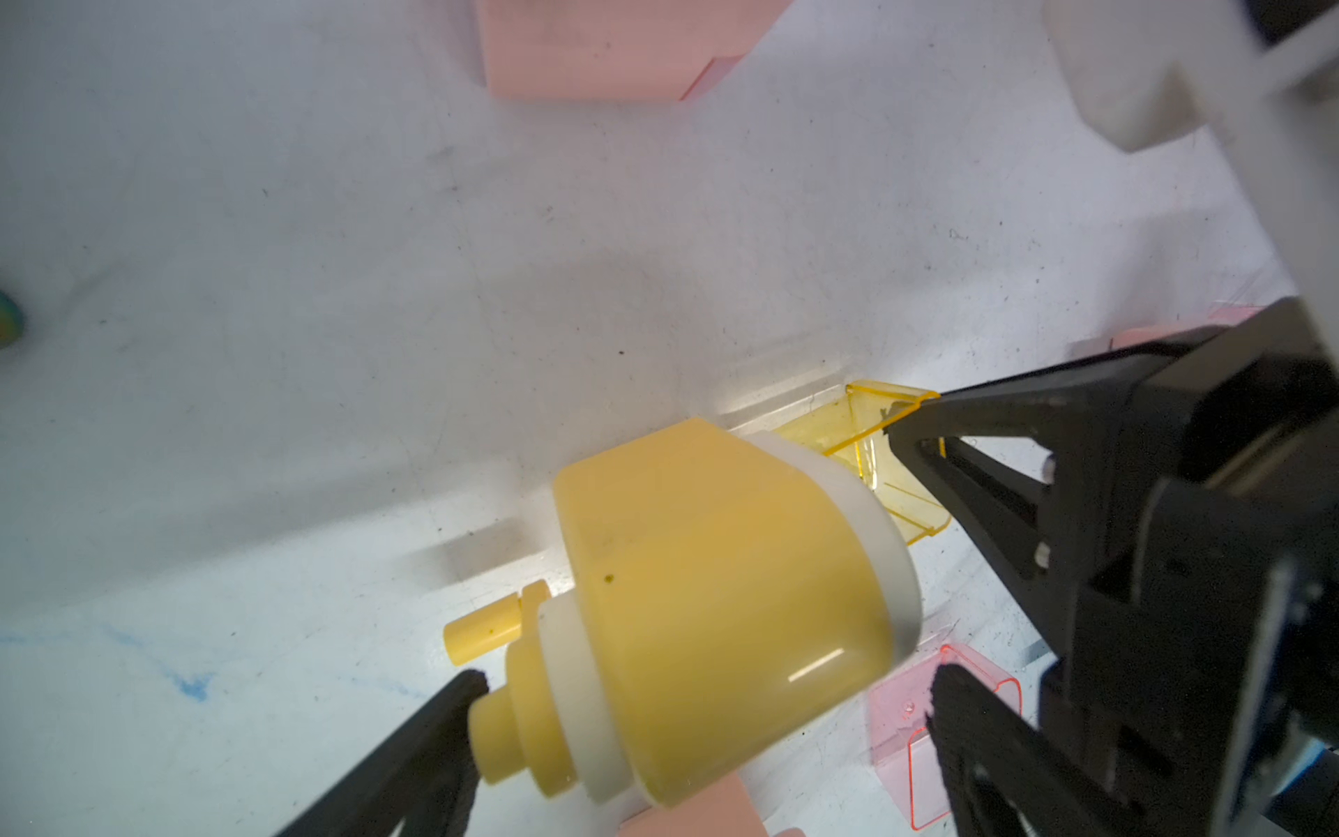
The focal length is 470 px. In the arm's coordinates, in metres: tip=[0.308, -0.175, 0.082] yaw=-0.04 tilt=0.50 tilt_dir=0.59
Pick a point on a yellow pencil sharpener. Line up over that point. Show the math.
Yellow pencil sharpener: at (724, 579)
Going straight down, the gripper lands at: (685, 684)
Error right in the picture ≈ 0.003 m
Error up in the picture ≈ 0.026 m
Picture right, in the arm's axes = (cos(yaw), sin(yaw)) = (cos(-0.04), sin(-0.04)) = (0.999, -0.040)
Picture up, in the arm's axes = (-sin(yaw), cos(yaw)) = (0.040, 0.999)
Move = error right · picture right + error up · picture up = 0.003 · (0.999, -0.040) + 0.026 · (0.040, 0.999) = (0.004, 0.026) m
New position = tip + move = (0.308, -0.175) + (0.004, 0.026) = (0.312, -0.149) m
Length of the move = √(0.004² + 0.026²) = 0.026 m
Lined up already (within 0.02 m)? 0.026 ≥ 0.02, so no
